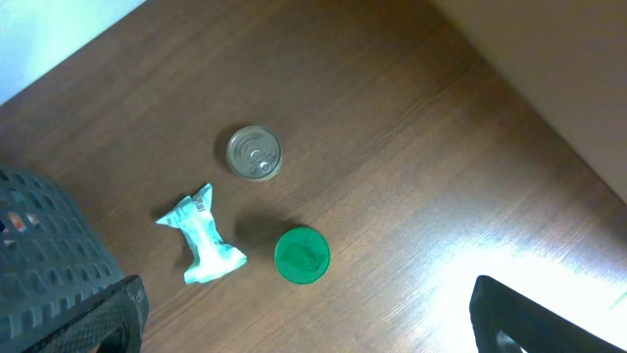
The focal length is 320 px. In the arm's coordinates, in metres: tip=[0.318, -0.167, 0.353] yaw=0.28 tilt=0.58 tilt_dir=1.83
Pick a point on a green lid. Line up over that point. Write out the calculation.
Green lid: pixel (301, 253)
Going straight down, the gripper lands at: (307, 242)
Gap right in the picture ≈ -0.008 m
Gap up in the picture ≈ -0.012 m
Picture right, in the arm's axes = (cos(yaw), sin(yaw)) = (cos(0.28), sin(0.28)) = (0.961, 0.276)
Picture up, in the arm's axes = (-sin(yaw), cos(yaw)) = (-0.276, 0.961)
Move = gap right × picture right + gap up × picture up = -0.008 × (0.961, 0.276) + (-0.012) × (-0.276, 0.961) = (-0.004, -0.014) m
Goal = tip + move = (0.318, -0.167) + (-0.004, -0.014) = (0.314, -0.181) m
Length of the move = √((-0.004)² + (-0.014)²) = 0.015 m
Lined up before moving (within 0.02 m)? 0.015 < 0.02, so yes
